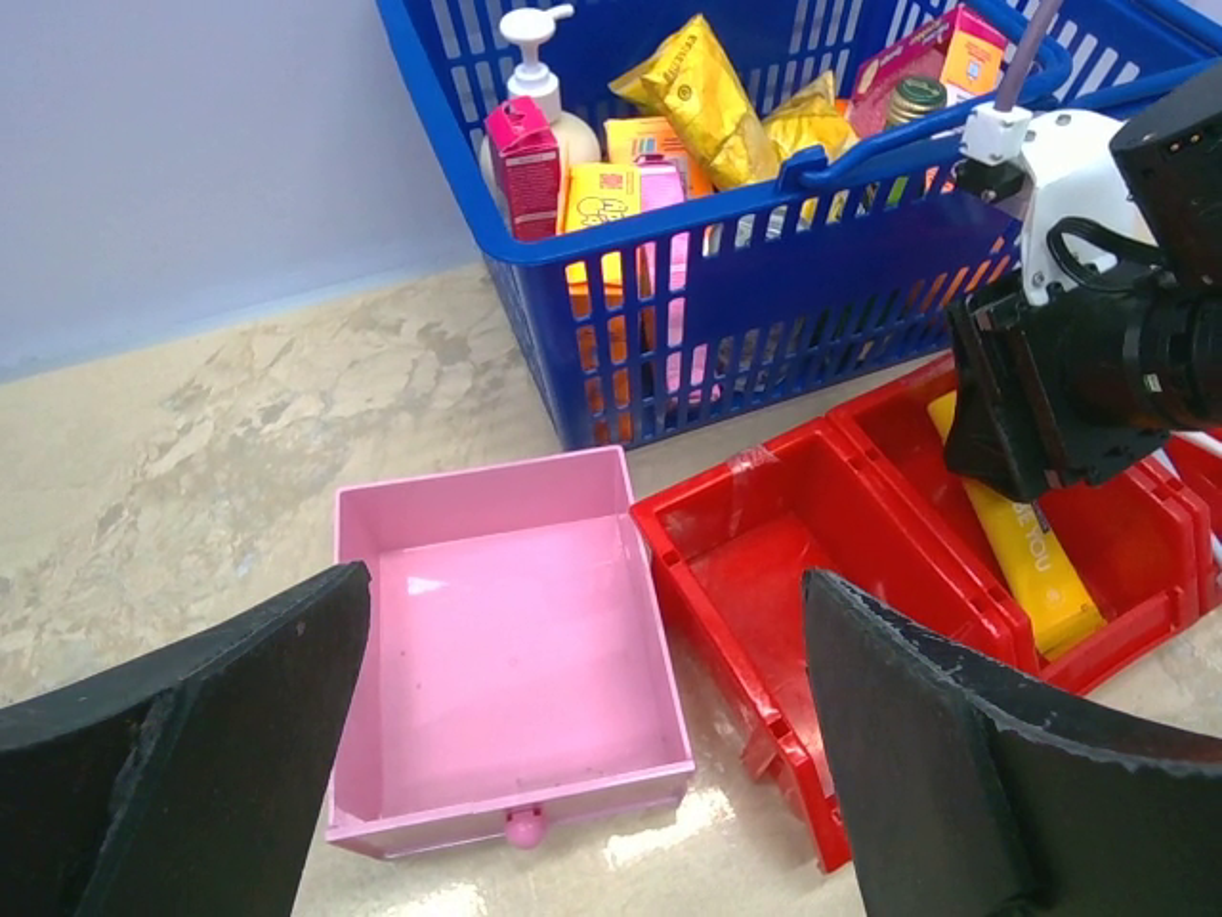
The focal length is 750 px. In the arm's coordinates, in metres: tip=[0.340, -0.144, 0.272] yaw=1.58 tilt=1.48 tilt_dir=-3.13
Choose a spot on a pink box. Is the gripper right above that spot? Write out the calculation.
Pink box: pixel (516, 711)
Spot straight below the gripper: (615, 833)
Offset right in the image ≈ -0.051 m
Offset up in the image ≈ 0.056 m
Image right, in the arm's axes = (cos(yaw), sin(yaw)) = (cos(1.58), sin(1.58)) = (-0.009, 1.000)
Image up, in the arm's axes = (-sin(yaw), cos(yaw)) = (-1.000, -0.009)
Move = offset right * image right + offset up * image up = -0.051 * (-0.009, 1.000) + 0.056 * (-1.000, -0.009) = (-0.056, -0.052) m
Target = tip + move = (0.340, -0.144) + (-0.056, -0.052) = (0.284, -0.196) m
Length of the move = sqrt((-0.056)^2 + (-0.052)^2) = 0.076 m
Lined up (within 0.02 m)? 0.076 >= 0.02, so no
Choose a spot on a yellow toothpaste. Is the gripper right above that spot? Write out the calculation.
Yellow toothpaste: pixel (1041, 577)
Spot straight below the gripper: (615, 833)
Offset right in the image ≈ 0.233 m
Offset up in the image ≈ 0.121 m
Image right, in the arm's axes = (cos(yaw), sin(yaw)) = (cos(1.58), sin(1.58)) = (-0.009, 1.000)
Image up, in the arm's axes = (-sin(yaw), cos(yaw)) = (-1.000, -0.009)
Move = offset right * image right + offset up * image up = 0.233 * (-0.009, 1.000) + 0.121 * (-1.000, -0.009) = (-0.123, 0.232) m
Target = tip + move = (0.340, -0.144) + (-0.123, 0.232) = (0.217, 0.088) m
Length of the move = sqrt((-0.123)^2 + 0.232^2) = 0.263 m
Lined up (within 0.02 m)? 0.263 >= 0.02, so no
